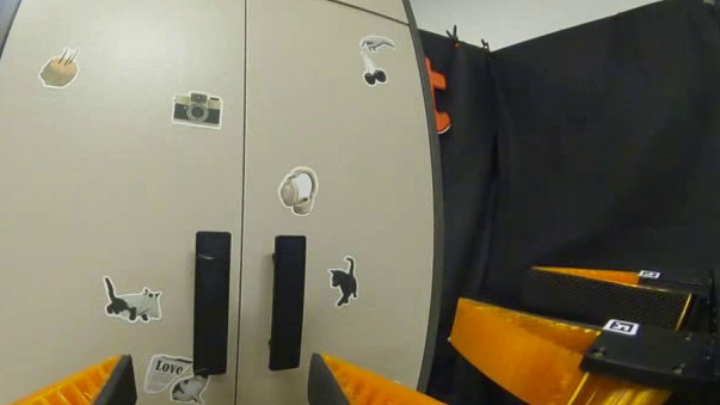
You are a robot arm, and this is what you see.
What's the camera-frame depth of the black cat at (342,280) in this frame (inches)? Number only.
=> 15.6
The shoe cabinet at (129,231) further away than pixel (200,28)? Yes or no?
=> No
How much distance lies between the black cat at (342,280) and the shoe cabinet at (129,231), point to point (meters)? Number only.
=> 0.220
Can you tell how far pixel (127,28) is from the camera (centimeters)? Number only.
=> 29.0
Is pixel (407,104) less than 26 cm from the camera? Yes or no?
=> No
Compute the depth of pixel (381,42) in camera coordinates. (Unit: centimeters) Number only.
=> 47.3
